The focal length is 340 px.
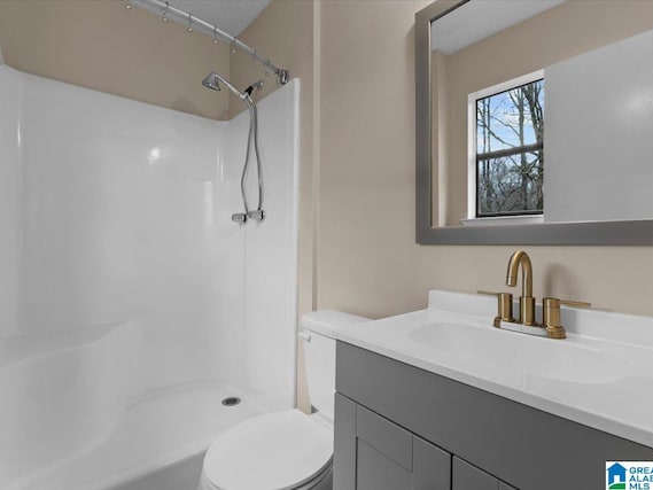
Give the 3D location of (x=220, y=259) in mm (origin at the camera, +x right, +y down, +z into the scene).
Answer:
(-669, 94, 2101)

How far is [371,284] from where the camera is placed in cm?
130

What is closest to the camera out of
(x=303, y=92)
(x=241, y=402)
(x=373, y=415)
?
(x=373, y=415)

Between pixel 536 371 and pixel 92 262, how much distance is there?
75.8 inches

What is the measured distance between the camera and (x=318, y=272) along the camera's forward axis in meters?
1.53

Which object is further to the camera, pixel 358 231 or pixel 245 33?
pixel 245 33

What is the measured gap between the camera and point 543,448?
1.66 ft

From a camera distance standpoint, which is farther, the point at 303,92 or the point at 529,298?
the point at 303,92

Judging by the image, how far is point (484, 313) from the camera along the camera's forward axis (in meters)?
0.96

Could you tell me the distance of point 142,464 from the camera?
1.34 meters

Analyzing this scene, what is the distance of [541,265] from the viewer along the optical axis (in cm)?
88

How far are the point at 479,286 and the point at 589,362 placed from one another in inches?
12.3

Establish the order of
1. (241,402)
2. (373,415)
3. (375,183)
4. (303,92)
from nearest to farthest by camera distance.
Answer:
(373,415) → (375,183) → (303,92) → (241,402)

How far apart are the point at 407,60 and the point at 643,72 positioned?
0.64 m

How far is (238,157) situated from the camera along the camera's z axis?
205 centimetres

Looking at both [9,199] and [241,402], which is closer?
[9,199]

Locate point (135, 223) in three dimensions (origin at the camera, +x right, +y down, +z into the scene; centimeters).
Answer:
(-106, -12, 183)

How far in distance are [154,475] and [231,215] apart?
1362 mm

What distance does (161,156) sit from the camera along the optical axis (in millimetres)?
1910

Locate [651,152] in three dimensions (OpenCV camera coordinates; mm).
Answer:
(691, -198, 752)

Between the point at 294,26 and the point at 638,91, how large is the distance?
4.72ft

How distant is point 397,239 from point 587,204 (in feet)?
1.76

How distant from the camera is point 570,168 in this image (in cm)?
85
